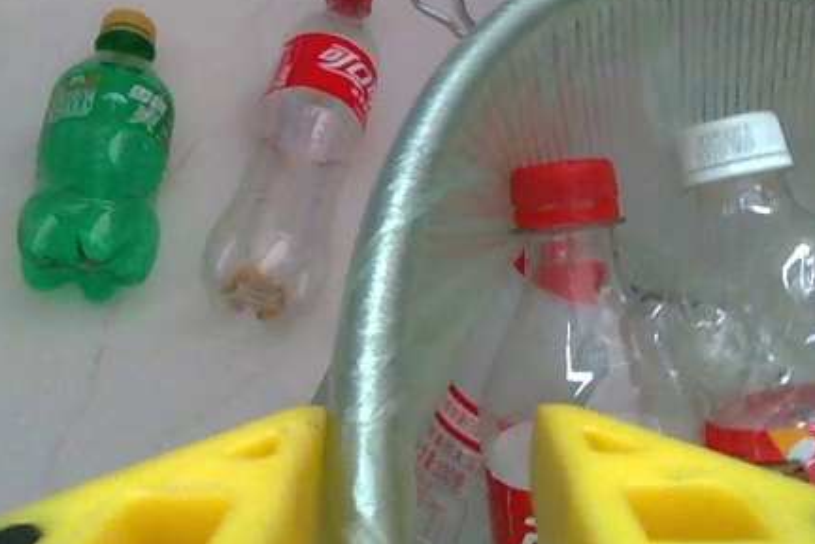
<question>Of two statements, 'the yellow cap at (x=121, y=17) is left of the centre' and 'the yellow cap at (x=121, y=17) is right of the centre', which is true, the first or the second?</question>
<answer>the first</answer>
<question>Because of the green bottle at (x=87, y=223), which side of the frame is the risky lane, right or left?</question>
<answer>left</answer>
